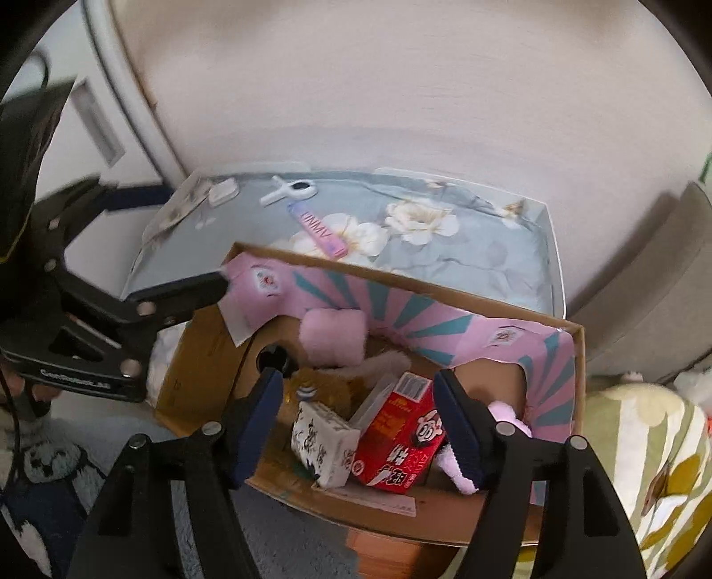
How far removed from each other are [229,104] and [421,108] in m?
0.28

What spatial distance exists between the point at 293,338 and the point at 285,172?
285mm

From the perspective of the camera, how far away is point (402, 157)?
33.1 centimetres

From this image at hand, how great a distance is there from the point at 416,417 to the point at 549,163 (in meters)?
0.33

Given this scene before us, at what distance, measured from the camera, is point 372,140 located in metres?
0.32

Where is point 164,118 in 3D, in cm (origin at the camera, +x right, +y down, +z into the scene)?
(-35.2, -33.2, 32.7)

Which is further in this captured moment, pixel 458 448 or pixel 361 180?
pixel 361 180

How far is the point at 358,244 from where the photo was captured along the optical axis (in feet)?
1.08

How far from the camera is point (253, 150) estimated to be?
0.38 metres

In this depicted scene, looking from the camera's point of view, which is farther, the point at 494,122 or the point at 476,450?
the point at 494,122

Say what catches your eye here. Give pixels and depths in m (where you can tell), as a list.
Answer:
- red carton [398, 439]: 0.179 m
- cardboard box [445, 301]: 0.193 m
- yellow-patterned fabric [645, 450]
- pink strip marked UNMV [317, 228]: 0.348 m
- small white square [223, 192]: 0.419 m
- white clip [289, 190]: 0.393 m

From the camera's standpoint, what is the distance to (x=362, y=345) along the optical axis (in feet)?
0.77

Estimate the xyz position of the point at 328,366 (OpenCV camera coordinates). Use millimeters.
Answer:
(-26, 64, 252)

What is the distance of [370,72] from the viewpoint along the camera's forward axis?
0.768 feet

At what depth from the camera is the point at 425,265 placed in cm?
30.4

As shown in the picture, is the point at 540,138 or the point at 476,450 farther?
the point at 540,138

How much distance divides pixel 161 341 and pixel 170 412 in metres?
0.14

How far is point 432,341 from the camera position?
231mm
